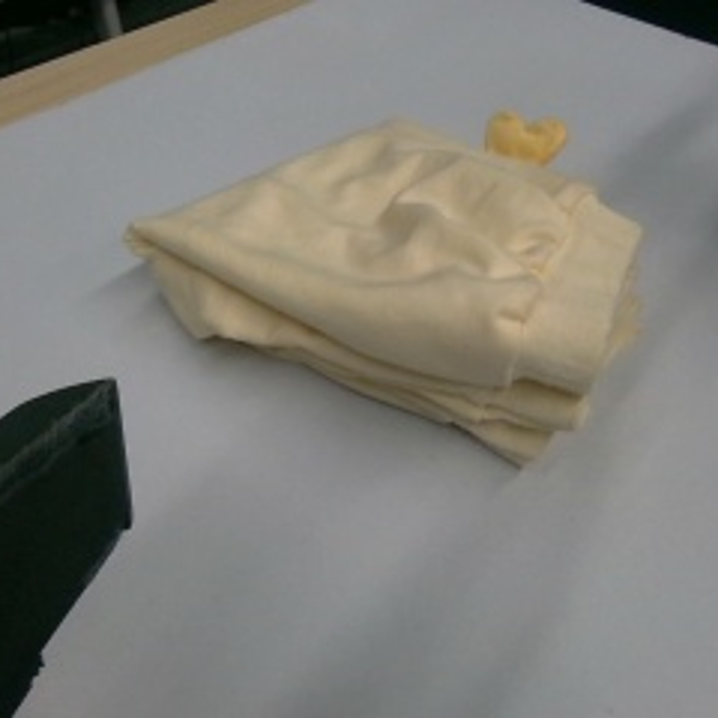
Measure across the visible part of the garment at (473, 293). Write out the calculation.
Actual size ≈ 19.2 cm
Endpoints: (218, 192), (621, 352)
Apparent size = √((621 − 218)² + (352 − 192)²) = 434 px
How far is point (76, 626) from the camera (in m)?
0.208
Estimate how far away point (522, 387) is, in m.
0.230
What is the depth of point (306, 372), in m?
0.280
